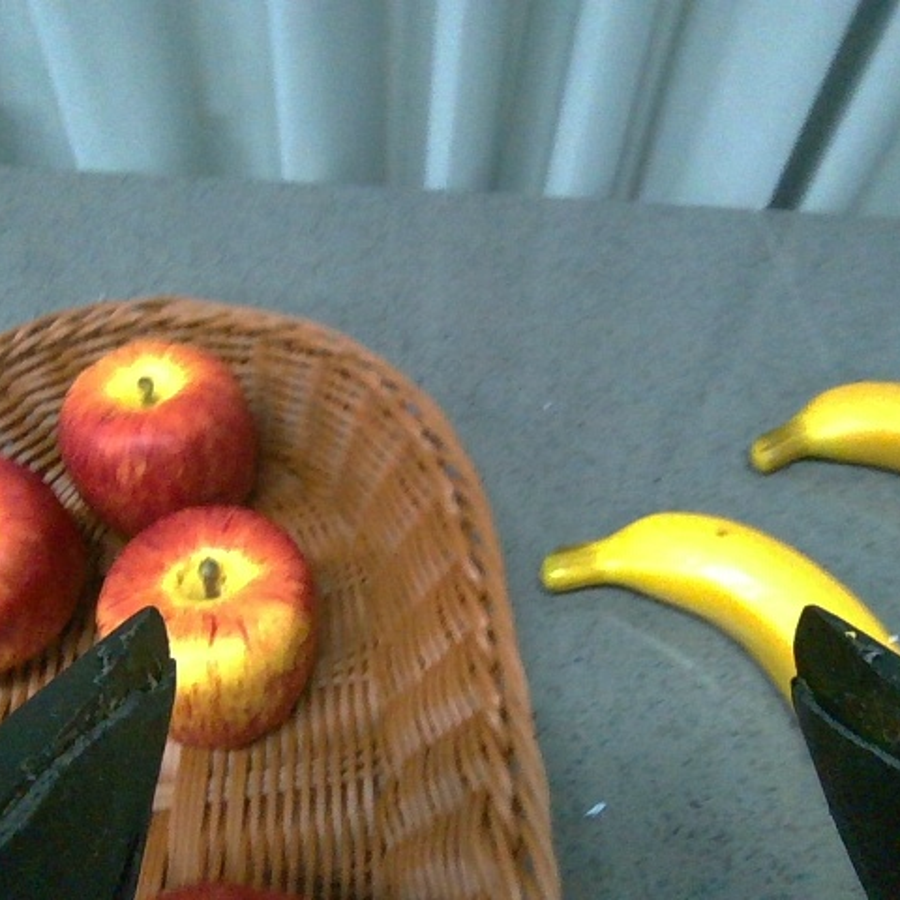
Query: Is pulling the red-and-yellow apple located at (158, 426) to the right in the photo a way to move it away from the banana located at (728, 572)?
Result: no
Query: Claim one: the red-and-yellow apple sits left of the banana. Claim two: the red-and-yellow apple sits right of the banana. Which claim is true, the second claim or the first claim?
Result: the first claim
Query: If y counts upward from the bottom of the image, does min(y of the red-and-yellow apple, y of the banana) equal the y of the red-and-yellow apple?
Result: no
